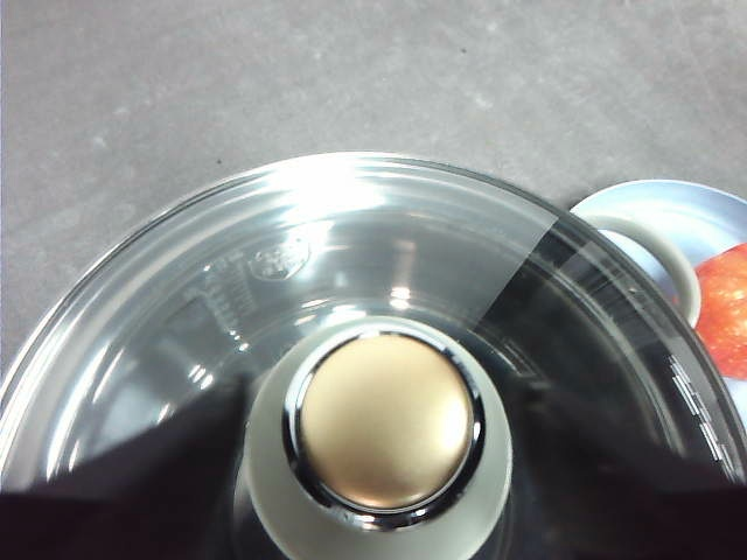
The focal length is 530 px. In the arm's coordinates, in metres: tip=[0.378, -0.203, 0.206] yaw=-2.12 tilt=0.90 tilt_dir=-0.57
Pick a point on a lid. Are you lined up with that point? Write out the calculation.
Lid: at (297, 250)
Where the gripper would land if lowered vertically: (386, 408)
Error right in the image ≈ -0.036 m
Error up in the image ≈ 0.092 m
Image right, in the arm's axes = (cos(yaw), sin(yaw)) = (cos(-2.12), sin(-2.12)) = (-0.522, -0.853)
Image up, in the arm's axes = (-sin(yaw), cos(yaw)) = (0.853, -0.522)
Move = error right * image right + error up * image up = -0.036 * (-0.522, -0.853) + 0.092 * (0.853, -0.522) = (0.097, -0.017) m
Target = tip + move = (0.378, -0.203) + (0.097, -0.017) = (0.475, -0.220) m
Distance to move = sqrt(0.097^2 + (-0.017)^2) = 0.098 m
Lined up (within 0.02 m)? 0.098 >= 0.02, so no
